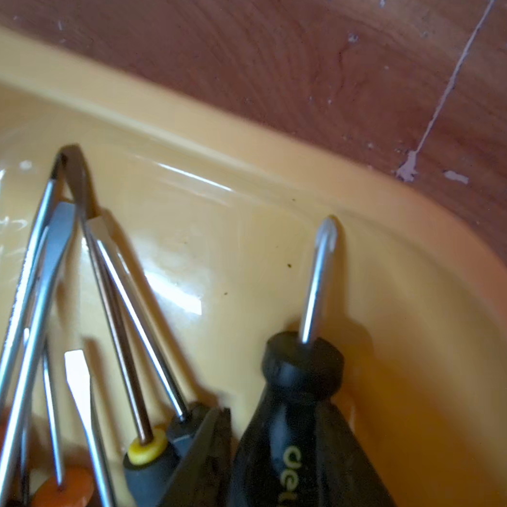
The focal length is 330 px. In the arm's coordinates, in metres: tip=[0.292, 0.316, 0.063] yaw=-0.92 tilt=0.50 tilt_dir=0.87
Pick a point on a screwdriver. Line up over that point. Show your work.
Screwdriver: at (274, 484)
Where the gripper would land: (276, 427)
Error right in the image ≈ 0.000 m
Error up in the image ≈ -0.013 m
Image right, in the arm's axes = (cos(yaw), sin(yaw)) = (cos(-0.92), sin(-0.92)) = (0.606, -0.796)
Image up, in the arm's axes = (-sin(yaw), cos(yaw)) = (0.796, 0.606)
Move = error right · image right + error up · image up = 0.000 · (0.606, -0.796) + (-0.013) · (0.796, 0.606) = (-0.010, -0.008) m
Target = tip + move = (0.292, 0.316) + (-0.010, -0.008) = (0.282, 0.308) m
Distance to move = √((-0.010)² + (-0.008)²) = 0.013 m
Lined up before moving (within 0.02 m)? 0.013 < 0.02, so yes
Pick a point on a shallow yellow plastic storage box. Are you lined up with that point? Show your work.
Shallow yellow plastic storage box: at (194, 222)
Where the gripper would land: (276, 427)
Error right in the image ≈ -0.031 m
Error up in the image ≈ 0.057 m
Image right, in the arm's axes = (cos(yaw), sin(yaw)) = (cos(-0.92), sin(-0.92)) = (0.606, -0.796)
Image up, in the arm's axes = (-sin(yaw), cos(yaw)) = (0.796, 0.606)
Move = error right · image right + error up · image up = -0.031 · (0.606, -0.796) + 0.057 · (0.796, 0.606) = (0.027, 0.059) m
Target = tip + move = (0.292, 0.316) + (0.027, 0.059) = (0.319, 0.375) m
Distance to move = √(0.027² + 0.059²) = 0.065 m
Lined up (within 0.02 m)? 0.065 ≥ 0.02, so no
